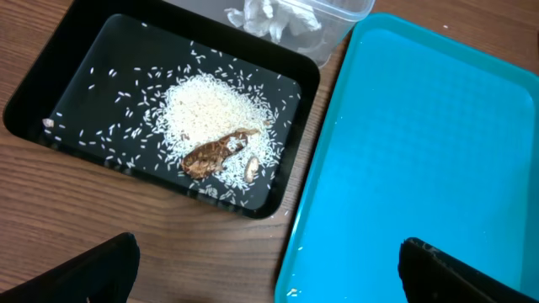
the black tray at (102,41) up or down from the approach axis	up
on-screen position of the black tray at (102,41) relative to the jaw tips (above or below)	above
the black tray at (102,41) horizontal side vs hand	left
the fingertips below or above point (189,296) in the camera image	above
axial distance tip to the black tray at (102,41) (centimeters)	26.3
